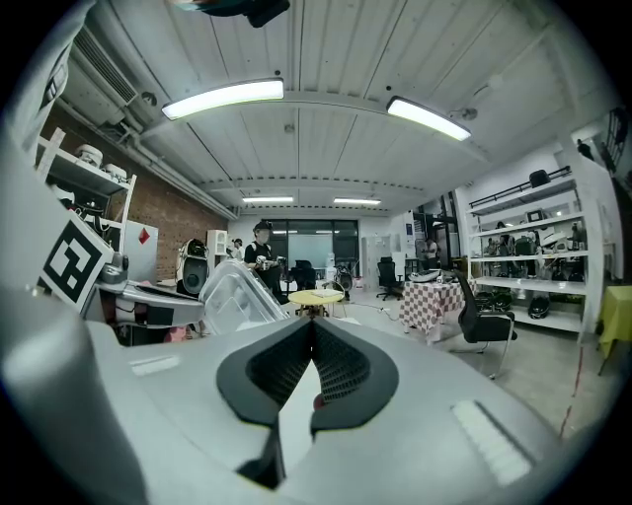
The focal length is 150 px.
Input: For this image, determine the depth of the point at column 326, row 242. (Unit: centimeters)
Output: It's roughly 521 centimeters from the lens.
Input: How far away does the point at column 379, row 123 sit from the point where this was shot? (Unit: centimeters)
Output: It's roughly 165 centimeters from the lens.
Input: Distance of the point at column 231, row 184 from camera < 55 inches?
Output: No
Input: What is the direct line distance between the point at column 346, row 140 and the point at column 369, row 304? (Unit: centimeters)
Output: Around 354 centimeters.
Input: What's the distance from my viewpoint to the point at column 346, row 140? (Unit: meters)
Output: 2.07 meters or so.
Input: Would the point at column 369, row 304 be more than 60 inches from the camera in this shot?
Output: Yes
